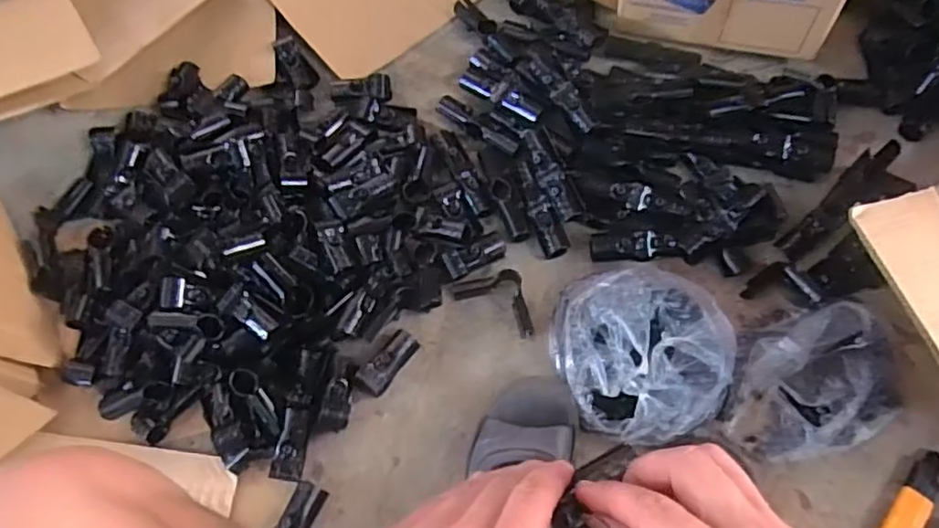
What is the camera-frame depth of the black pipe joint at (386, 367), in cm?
74.9
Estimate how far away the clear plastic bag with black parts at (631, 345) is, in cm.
73.4
